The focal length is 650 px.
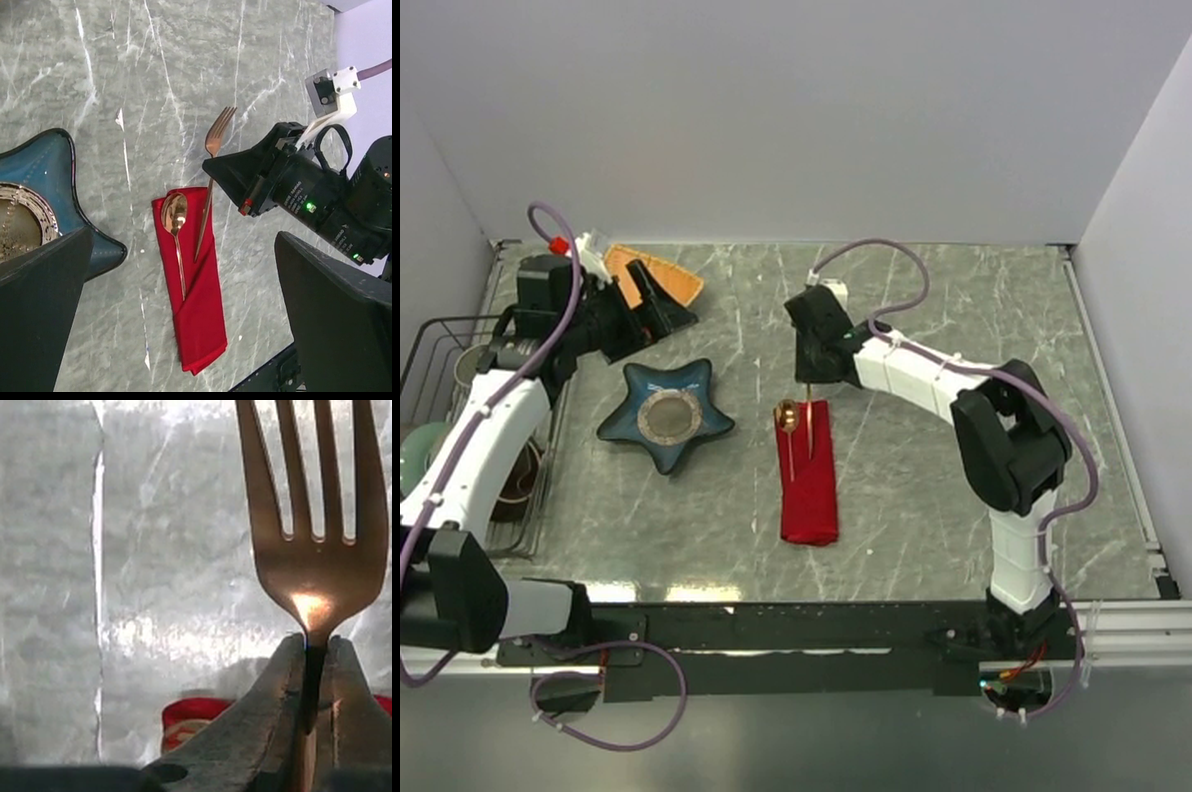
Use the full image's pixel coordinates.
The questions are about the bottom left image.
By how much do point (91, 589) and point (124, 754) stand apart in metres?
0.059

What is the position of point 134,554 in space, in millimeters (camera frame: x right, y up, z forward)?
(-19, 13, 217)

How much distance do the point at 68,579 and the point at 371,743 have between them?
0.159m

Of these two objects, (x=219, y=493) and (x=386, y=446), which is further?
(x=219, y=493)

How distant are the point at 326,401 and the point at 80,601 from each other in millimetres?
124

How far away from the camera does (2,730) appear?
0.825ft

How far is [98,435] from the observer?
0.212 m

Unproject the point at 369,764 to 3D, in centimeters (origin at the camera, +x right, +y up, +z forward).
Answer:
(2.1, -2.1, 7.7)

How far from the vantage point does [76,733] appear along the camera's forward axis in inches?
9.48

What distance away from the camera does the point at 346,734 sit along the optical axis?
88 mm

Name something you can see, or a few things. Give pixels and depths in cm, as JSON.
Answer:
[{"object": "fork", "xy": [321, 576], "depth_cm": 12.6}]

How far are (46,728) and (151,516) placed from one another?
0.087m

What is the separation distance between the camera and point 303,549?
0.126 meters

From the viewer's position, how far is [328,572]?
126 mm

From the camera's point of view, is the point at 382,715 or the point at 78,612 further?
the point at 78,612

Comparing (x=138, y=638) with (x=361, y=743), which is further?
(x=138, y=638)

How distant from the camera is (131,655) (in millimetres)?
226

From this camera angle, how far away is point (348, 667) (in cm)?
12.1
